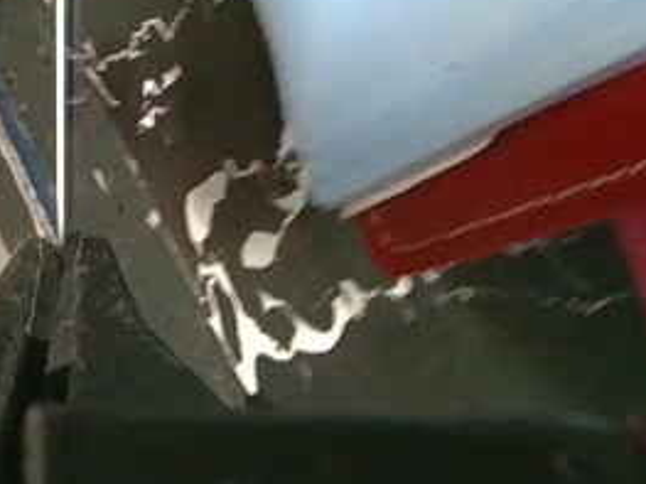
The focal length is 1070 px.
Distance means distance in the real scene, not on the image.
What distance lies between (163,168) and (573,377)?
0.344 ft

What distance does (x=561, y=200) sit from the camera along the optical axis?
12.1 centimetres

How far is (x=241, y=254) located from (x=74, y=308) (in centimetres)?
9.3

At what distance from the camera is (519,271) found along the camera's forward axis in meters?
0.141

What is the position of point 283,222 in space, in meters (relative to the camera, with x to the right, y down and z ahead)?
(-0.007, -0.004, 0.185)

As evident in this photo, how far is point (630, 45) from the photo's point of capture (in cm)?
9.8

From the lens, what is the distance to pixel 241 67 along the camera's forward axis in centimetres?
17.7

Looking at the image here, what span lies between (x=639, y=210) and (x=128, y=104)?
12.9cm

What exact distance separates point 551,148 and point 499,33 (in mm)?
15

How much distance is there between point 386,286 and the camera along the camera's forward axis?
16.7 centimetres

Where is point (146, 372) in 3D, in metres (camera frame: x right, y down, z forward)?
(-0.016, 0.011, 0.094)

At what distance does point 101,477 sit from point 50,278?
0.090 m

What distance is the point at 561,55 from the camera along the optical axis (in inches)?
4.09

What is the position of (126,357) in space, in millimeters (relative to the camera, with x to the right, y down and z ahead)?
(-18, 11, 97)

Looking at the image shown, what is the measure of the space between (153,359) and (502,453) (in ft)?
0.212

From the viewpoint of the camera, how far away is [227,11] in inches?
6.88

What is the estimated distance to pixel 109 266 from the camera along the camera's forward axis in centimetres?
12.9

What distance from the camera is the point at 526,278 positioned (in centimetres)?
14.0
